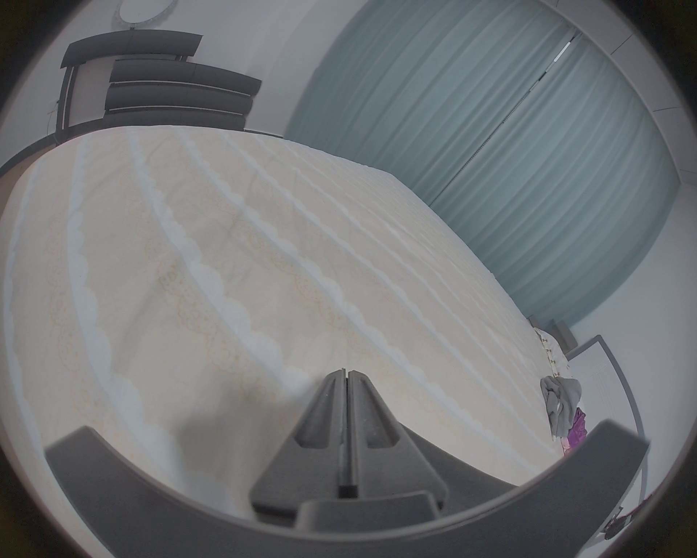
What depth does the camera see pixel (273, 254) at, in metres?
approx. 0.153 metres
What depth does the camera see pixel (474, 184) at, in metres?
approx. 1.090 metres
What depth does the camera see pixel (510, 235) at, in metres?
approx. 1.096 metres
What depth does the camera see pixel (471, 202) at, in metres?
approx. 1.146 metres
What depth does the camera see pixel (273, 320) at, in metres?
approx. 0.118 metres
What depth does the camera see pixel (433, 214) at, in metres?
approx. 0.942 metres
